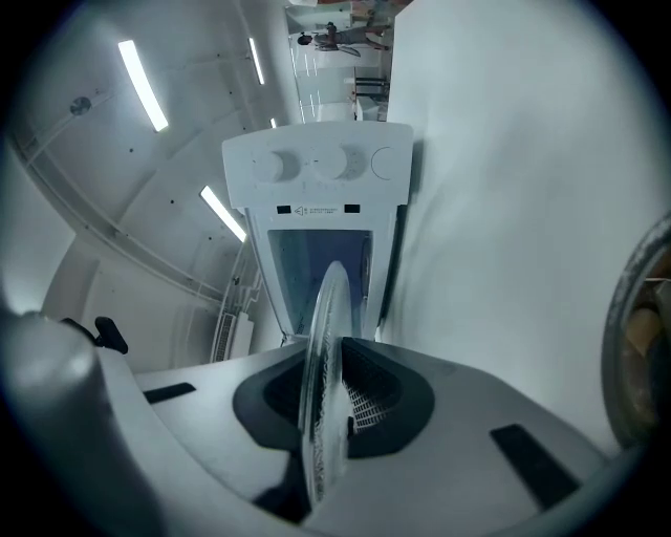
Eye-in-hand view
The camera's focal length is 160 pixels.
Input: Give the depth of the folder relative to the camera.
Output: Not in view
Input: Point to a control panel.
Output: (320, 169)
